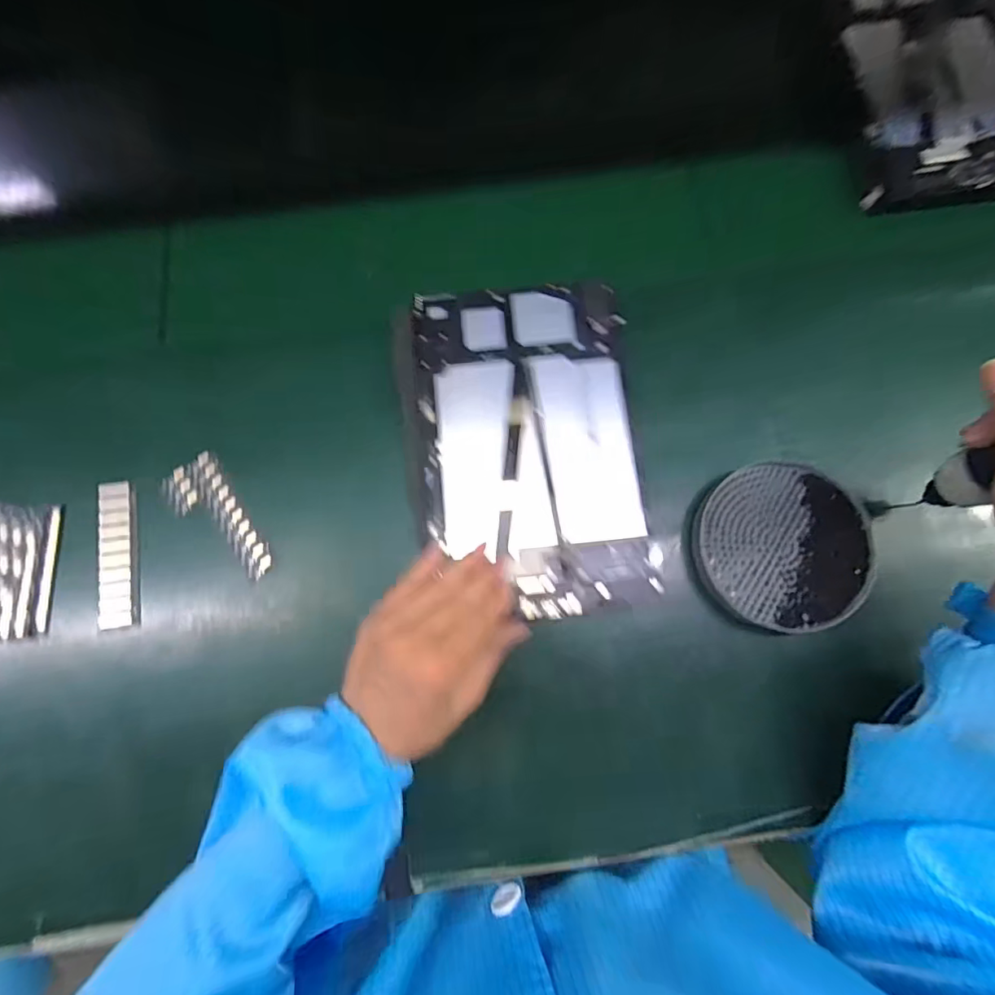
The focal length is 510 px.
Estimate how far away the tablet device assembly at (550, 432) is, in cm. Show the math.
Endpoints: (535, 287), (535, 619)
Real span ≈ 23.4 cm
Span in pixels = 619 - 287 = 332 px
Depth = focal length × real span / span in pixels = 510 × 23.4 / 332 = 35.9 cm
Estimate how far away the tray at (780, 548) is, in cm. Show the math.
Endpoints: (687, 548), (874, 548)
Real span ≈ 13.0 cm
Span in pixels = 874 - 687 = 187 px
Depth = focal length × real span / span in pixels = 510 × 13.0 / 187 = 35.5 cm
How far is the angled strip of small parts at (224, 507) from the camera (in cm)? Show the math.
Endpoints: (185, 463), (256, 580)
Real span ≈ 9.7 cm
Span in pixels = √((256 - 185)² + (580 - 463)²) = 137 px
Depth = focal length × real span / span in pixels = 510 × 9.7 / 137 = 36.1 cm
